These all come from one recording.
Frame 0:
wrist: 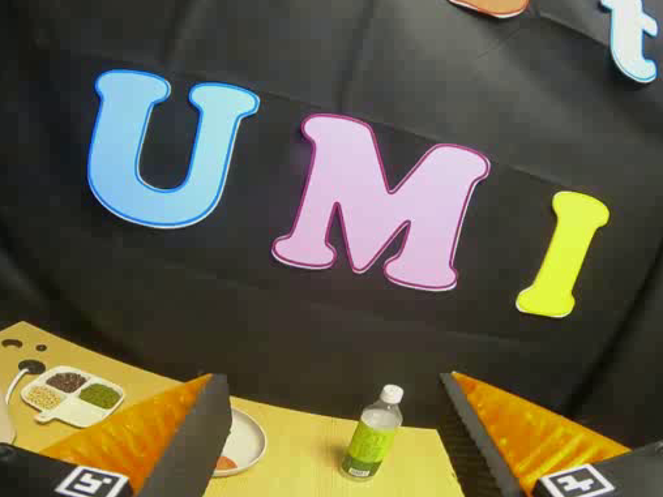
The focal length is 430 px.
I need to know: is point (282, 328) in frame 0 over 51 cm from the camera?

yes

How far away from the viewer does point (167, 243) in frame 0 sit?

74.9 cm

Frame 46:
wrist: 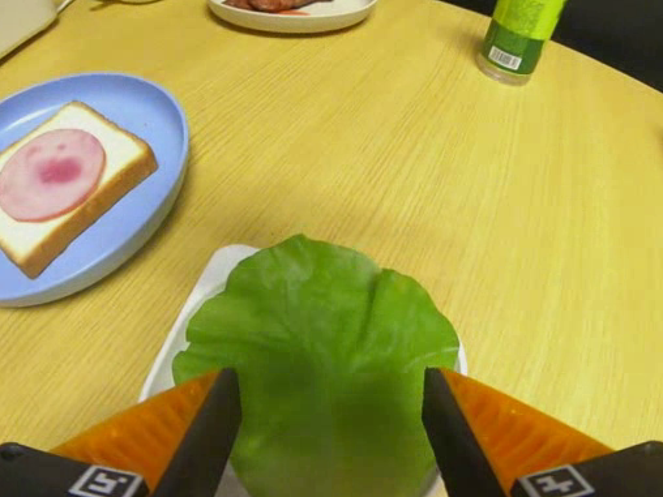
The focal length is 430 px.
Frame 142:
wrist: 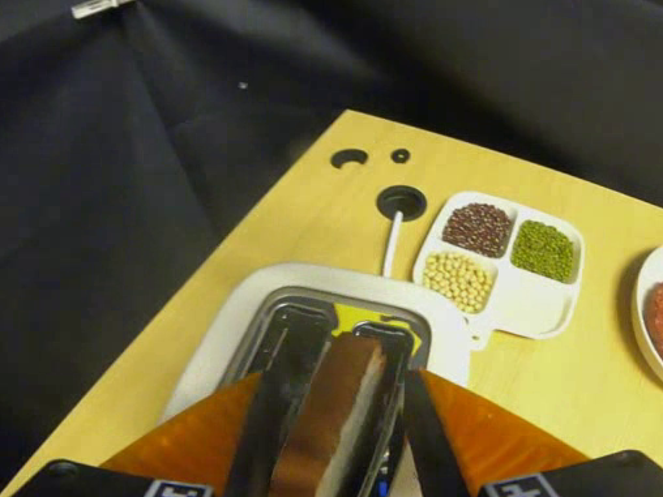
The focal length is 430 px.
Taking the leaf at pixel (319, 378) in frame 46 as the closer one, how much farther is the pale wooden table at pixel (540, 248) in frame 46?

9.2 cm

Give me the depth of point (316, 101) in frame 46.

32.3 cm

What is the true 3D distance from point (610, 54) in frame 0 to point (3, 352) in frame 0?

142.0 cm

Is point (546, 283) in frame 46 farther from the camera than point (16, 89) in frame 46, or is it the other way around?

point (16, 89) in frame 46

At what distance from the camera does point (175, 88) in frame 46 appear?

31.7 cm

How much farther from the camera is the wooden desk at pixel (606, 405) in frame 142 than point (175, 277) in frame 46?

5.8 cm

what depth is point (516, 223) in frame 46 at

26.7 cm

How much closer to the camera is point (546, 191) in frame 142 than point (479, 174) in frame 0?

28.0 cm

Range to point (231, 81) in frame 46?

32.9 cm

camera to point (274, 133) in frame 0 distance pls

70.7 cm

